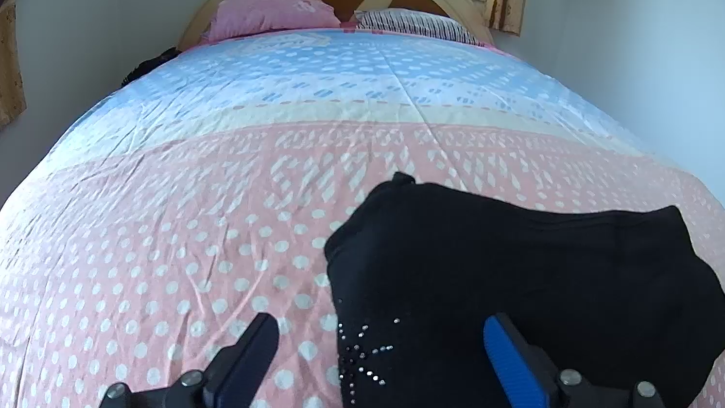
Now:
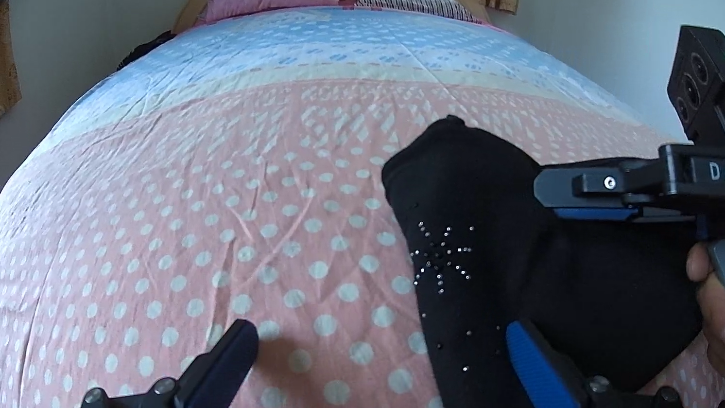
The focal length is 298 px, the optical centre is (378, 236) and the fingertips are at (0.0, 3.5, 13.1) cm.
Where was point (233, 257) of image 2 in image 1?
[187, 331]
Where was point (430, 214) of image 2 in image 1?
[352, 307]
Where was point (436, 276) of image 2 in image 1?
[349, 384]
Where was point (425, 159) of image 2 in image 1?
[361, 236]
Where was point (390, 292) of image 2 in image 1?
[324, 383]
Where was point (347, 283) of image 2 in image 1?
[284, 369]
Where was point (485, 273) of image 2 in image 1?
[405, 374]
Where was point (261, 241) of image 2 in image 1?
[211, 317]
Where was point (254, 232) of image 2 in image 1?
[207, 306]
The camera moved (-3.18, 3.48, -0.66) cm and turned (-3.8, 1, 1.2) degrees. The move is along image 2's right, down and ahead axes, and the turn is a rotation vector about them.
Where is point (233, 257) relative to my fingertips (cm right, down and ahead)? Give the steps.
Same point in image 1: (187, 331)
Lens distortion: too large to triangulate
Estimated depth ≈ 14.2 cm
Right of the camera ≈ -7.5 cm
Down from the camera ≈ 1.1 cm
From the fingertips = (right, down, depth) - fingertips = (-7.5, 1.1, 14.2) - (0.0, 3.5, 13.1) = (-7.5, -2.4, 1.1) cm
Would closing now pinch that exact spot? no
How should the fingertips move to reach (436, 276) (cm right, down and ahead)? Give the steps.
Same point in image 1: (349, 384)
Lens distortion: too large to triangulate
Estimated depth ≈ 11.5 cm
Right of the camera = (x - centre x) × depth / focal length = (436 - 378) × 11.5 / 298 = 2.2 cm
Down from the camera = (y - centre y) × depth / focal length = (276 - 236) × 11.5 / 298 = 1.5 cm
From the fingertips = (right, down, depth) - fingertips = (2.2, 1.5, 11.5) - (0.0, 3.5, 13.1) = (2.2, -2.0, -1.6) cm
Would closing now pinch that exact spot? no
